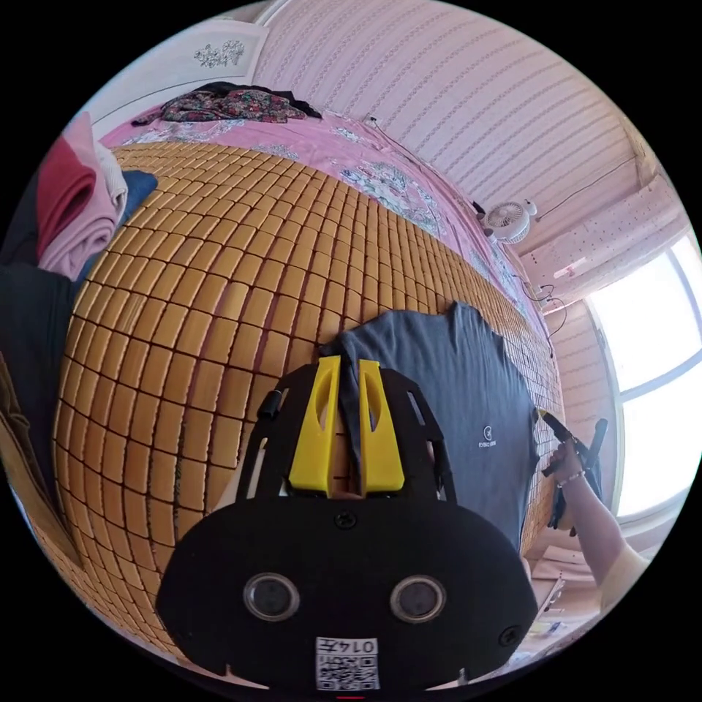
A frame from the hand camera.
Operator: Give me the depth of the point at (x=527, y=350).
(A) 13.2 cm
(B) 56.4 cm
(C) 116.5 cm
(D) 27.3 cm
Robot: (B) 56.4 cm
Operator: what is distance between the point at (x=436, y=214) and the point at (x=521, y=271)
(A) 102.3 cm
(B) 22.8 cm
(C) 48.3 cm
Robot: (A) 102.3 cm
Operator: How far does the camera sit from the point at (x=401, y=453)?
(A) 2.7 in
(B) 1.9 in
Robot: (A) 2.7 in
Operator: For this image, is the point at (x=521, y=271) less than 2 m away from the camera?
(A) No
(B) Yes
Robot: (B) Yes
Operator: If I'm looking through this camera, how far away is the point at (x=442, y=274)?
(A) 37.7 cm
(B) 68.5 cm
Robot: (A) 37.7 cm
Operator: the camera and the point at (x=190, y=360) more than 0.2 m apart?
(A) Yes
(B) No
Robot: (B) No
